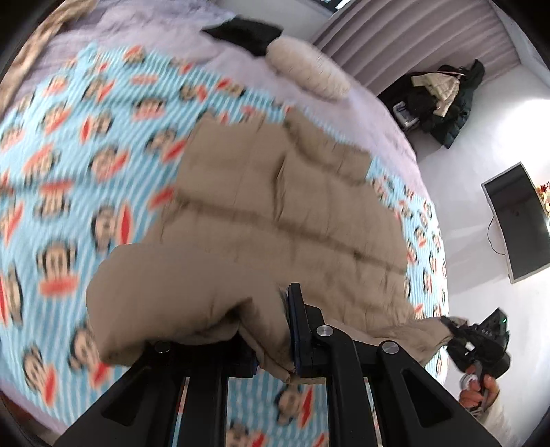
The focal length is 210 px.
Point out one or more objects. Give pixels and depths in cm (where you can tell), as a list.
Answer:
- cream cushion (309, 70): 56.8 cm
- tan quilted puffer jacket (275, 213): 33.1 cm
- monitor (516, 220)
- blue-striped monkey-print sheet (86, 144)
- black garment (244, 33)

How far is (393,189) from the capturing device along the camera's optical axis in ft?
2.181

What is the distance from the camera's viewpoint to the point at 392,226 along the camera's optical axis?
0.480m

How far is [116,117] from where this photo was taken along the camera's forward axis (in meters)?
0.271

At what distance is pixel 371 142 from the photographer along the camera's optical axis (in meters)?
0.732

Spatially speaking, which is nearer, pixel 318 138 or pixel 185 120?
pixel 185 120

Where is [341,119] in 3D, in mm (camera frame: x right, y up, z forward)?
(237, 422, 670)

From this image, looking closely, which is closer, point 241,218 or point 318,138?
point 241,218

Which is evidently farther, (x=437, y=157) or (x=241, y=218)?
(x=437, y=157)

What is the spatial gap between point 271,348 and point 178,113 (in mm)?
442

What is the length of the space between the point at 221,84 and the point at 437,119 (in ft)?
6.051

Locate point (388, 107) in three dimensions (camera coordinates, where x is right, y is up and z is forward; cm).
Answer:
(105.2, 120.0, 152.6)

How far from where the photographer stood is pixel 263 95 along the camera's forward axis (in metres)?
0.469

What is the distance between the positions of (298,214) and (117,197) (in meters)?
0.288

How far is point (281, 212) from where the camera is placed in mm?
333

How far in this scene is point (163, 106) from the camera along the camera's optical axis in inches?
13.10

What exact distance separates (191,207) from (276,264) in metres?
0.147

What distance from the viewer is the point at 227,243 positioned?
0.284 m
